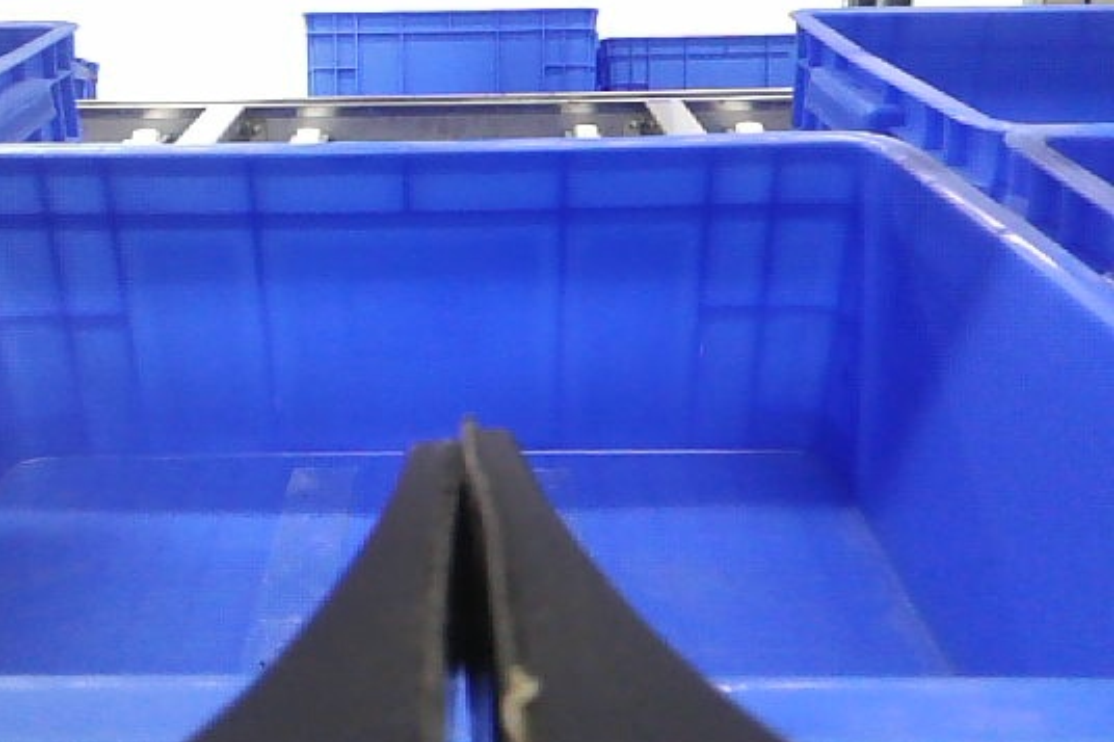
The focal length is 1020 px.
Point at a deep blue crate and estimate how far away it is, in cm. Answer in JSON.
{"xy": [543, 48], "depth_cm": 152.7}
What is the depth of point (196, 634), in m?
0.41
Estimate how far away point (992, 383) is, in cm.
35.2
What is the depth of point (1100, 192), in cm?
38.7
